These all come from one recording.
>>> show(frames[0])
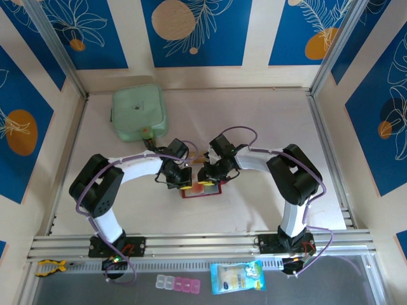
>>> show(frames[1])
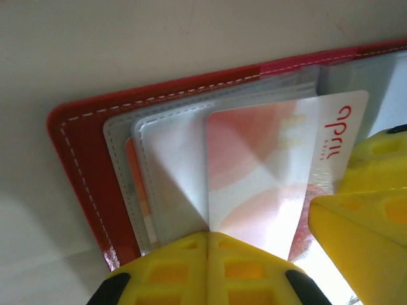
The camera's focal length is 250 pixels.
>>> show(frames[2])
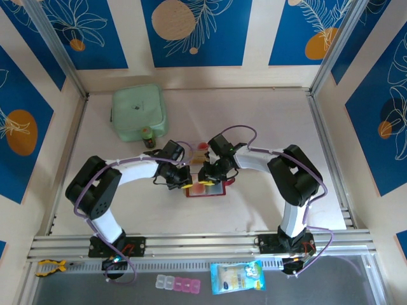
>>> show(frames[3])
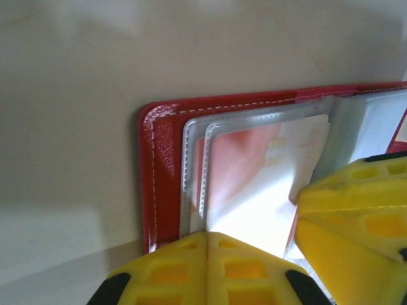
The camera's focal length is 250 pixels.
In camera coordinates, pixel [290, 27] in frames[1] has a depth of 7.6 cm.
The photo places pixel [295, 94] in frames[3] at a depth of 9.1 cm.
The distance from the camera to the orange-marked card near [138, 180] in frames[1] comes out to 7.0 cm.
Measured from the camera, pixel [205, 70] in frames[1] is 7.1 cm away.
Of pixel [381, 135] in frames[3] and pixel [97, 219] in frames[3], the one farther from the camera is pixel [381, 135] in frames[3].
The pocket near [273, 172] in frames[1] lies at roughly 8.6 cm from the camera.
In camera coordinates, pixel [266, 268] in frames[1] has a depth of 6.5 cm.
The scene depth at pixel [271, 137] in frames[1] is 7.8 cm.
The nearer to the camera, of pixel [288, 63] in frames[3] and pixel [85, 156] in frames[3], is pixel [85, 156] in frames[3].
